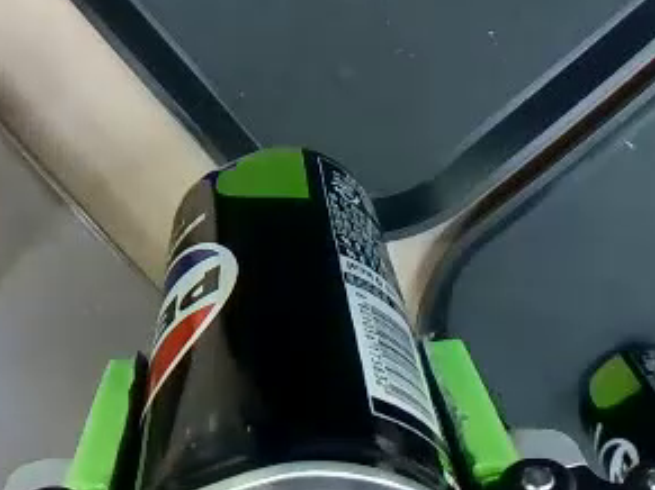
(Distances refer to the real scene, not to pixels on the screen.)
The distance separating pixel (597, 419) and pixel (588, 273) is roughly 6 cm.
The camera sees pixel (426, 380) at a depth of 13 cm.
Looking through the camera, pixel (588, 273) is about 33 cm away.
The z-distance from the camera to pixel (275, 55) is 29 cm.
